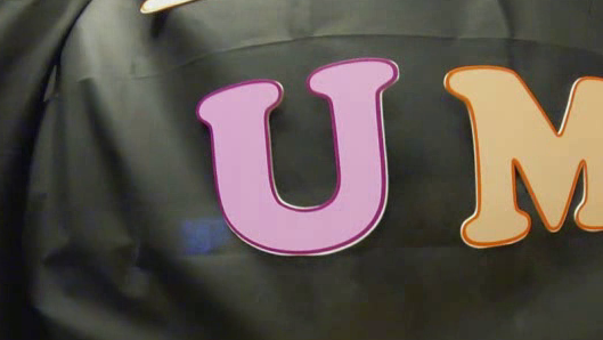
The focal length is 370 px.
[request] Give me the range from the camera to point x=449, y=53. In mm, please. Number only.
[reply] 467
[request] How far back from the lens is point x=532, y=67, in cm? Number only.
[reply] 43.9
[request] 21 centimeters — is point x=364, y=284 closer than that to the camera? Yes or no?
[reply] no
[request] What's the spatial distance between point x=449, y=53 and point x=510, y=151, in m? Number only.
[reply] 0.178
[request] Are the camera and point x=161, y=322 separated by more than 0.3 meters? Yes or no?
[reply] yes
